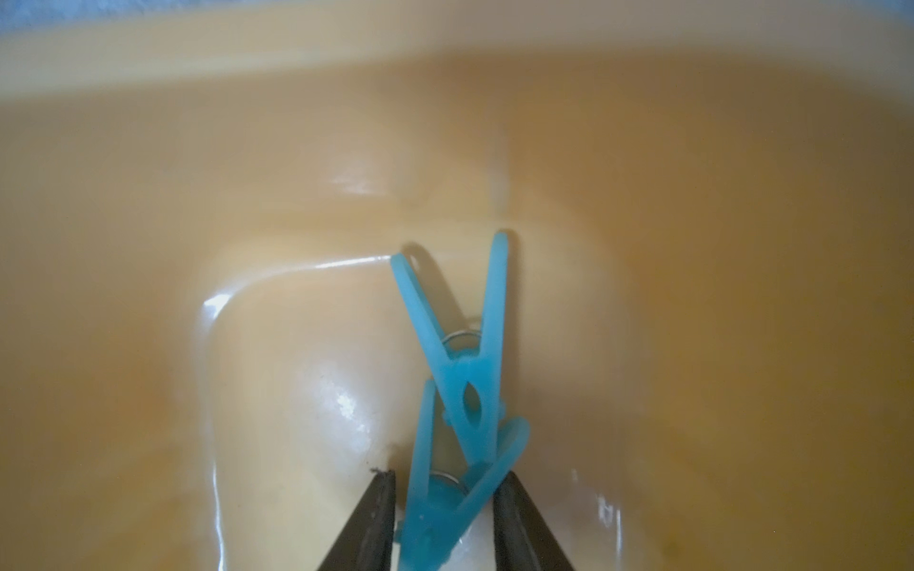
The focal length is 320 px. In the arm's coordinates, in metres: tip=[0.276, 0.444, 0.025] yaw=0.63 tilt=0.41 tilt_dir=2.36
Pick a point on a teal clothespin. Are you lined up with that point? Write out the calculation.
Teal clothespin: at (434, 513)
Where the gripper would land: (445, 486)
Error right in the image ~ -0.003 m
Error up in the image ~ 0.000 m
Image right, in the arm's axes = (cos(yaw), sin(yaw)) = (cos(0.63), sin(0.63)) = (0.808, 0.589)
Image up, in the arm's axes = (-sin(yaw), cos(yaw)) = (-0.589, 0.808)
Move = error right * image right + error up * image up = -0.003 * (0.808, 0.589) + 0.000 * (-0.589, 0.808) = (-0.002, -0.002) m
Target = tip + move = (0.276, 0.444) + (-0.002, -0.002) = (0.274, 0.442) m
Length of the move = sqrt((-0.002)**2 + (-0.002)**2) = 0.003 m
Lined up (within 0.02 m)? 0.003 < 0.02, so yes
